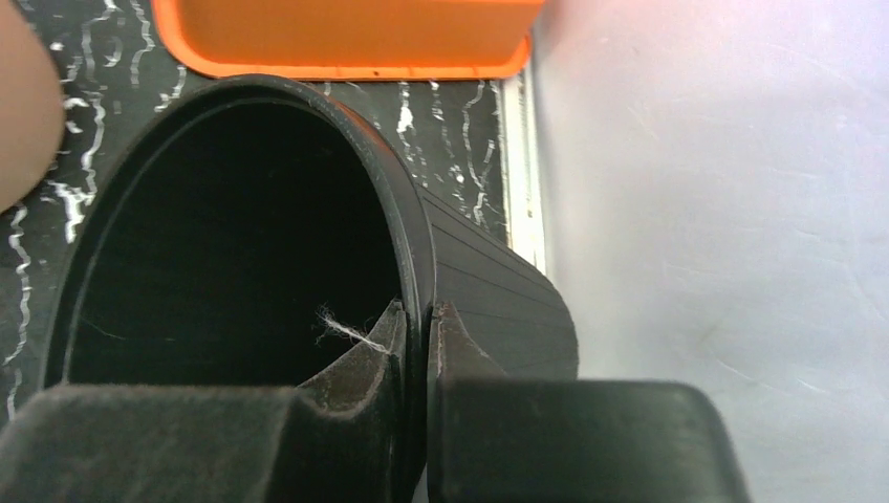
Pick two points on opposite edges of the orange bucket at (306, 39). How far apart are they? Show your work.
True span: about 35.0 cm
Opposite edges: (163, 39), (528, 39)
Span in pixels = 528 - 163 = 365 px
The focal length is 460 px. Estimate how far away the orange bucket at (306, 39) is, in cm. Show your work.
Distance = focal length * true span / span in pixels = 460 * 35.0 / 365 = 44.1 cm
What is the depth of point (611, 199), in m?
0.45
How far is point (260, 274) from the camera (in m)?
0.27
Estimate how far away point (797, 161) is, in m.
0.29
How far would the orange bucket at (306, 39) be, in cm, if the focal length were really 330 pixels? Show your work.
Distance = focal length * true span / span in pixels = 330 * 35.0 / 365 = 31.6 cm
